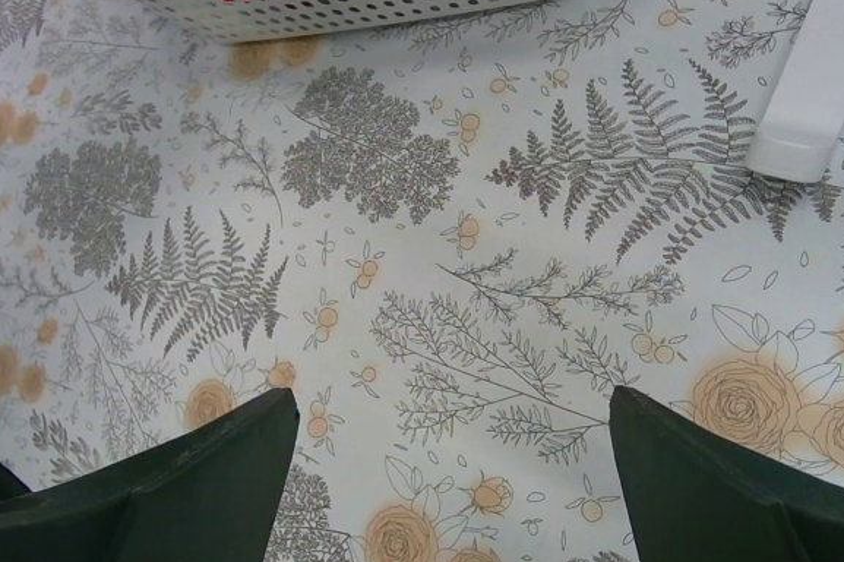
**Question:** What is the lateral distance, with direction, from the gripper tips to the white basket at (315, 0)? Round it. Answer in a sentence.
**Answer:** To line the gripper up with the white basket at (315, 0), it needs to move 3 inches to the left.

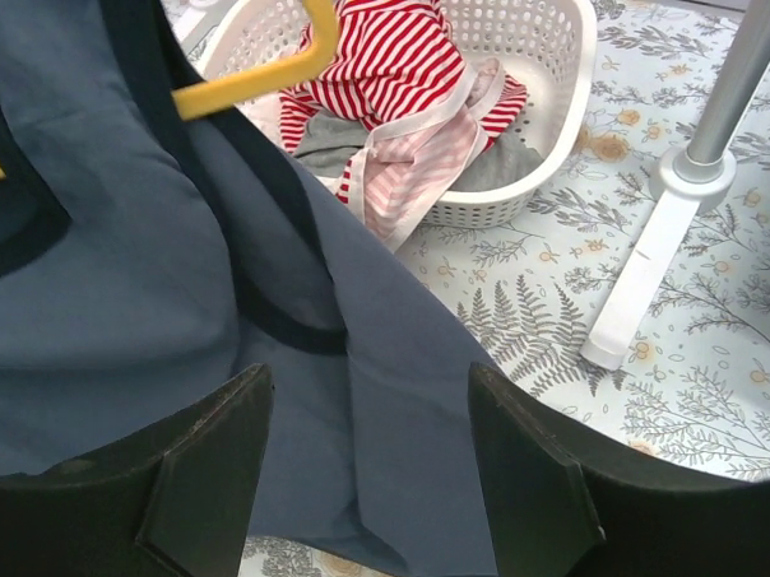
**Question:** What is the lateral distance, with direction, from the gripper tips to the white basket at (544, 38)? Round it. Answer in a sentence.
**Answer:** To line the gripper up with the white basket at (544, 38), it needs to move 6 inches to the right.

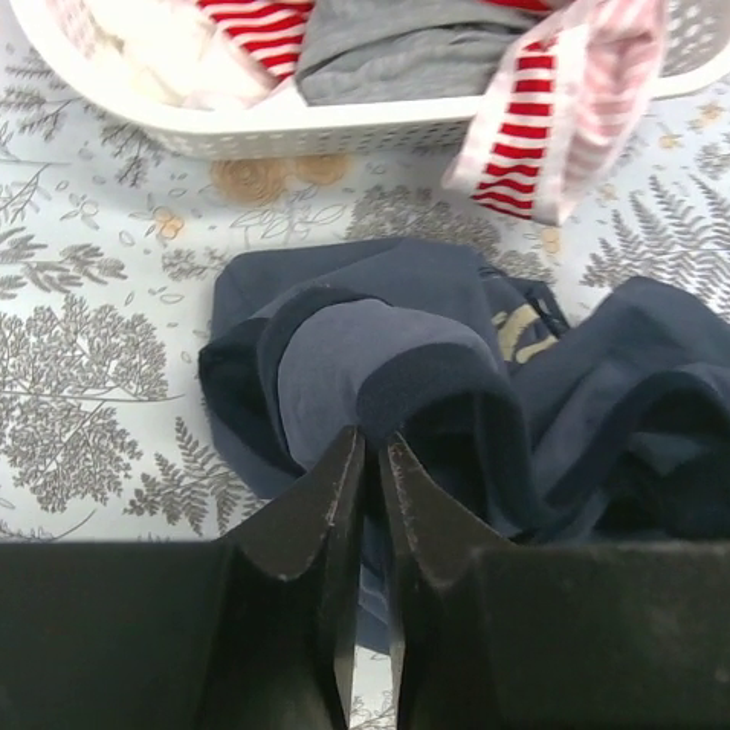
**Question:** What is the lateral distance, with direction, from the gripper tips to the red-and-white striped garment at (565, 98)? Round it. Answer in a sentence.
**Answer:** To line the gripper up with the red-and-white striped garment at (565, 98), it needs to move 3 inches to the right.

